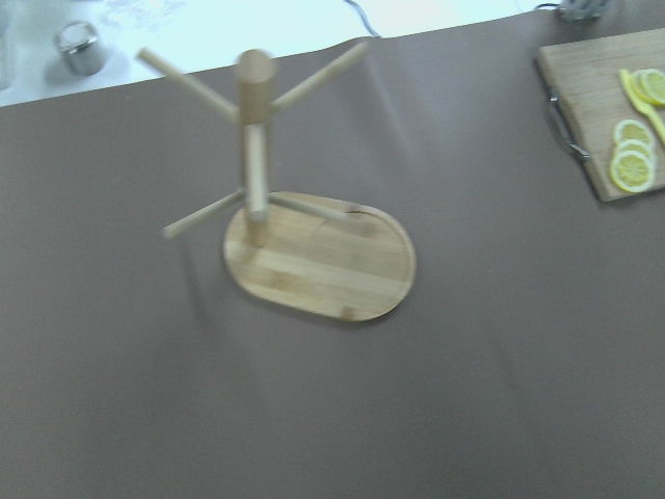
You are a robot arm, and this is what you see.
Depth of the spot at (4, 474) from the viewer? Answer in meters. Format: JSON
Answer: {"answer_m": 0.442}
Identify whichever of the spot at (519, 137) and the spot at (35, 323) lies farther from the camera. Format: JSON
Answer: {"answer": "spot at (519, 137)"}
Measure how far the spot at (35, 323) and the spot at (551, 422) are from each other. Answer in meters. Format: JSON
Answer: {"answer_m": 0.552}
